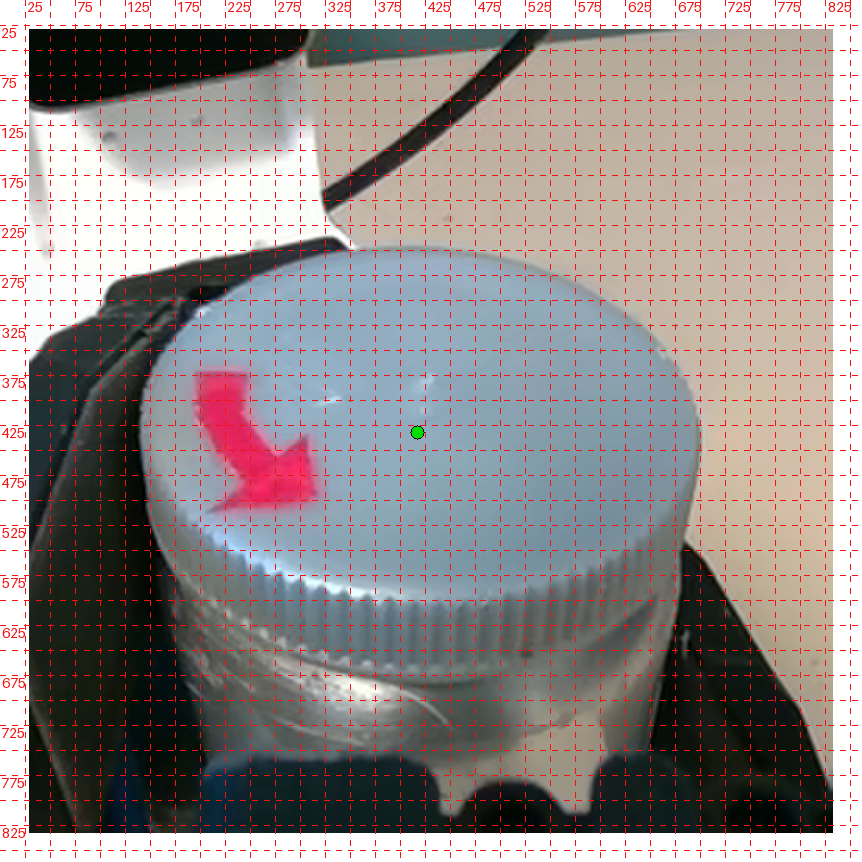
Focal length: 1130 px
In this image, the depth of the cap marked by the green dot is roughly 98 millimeters.
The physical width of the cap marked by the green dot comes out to 47 millimeters.
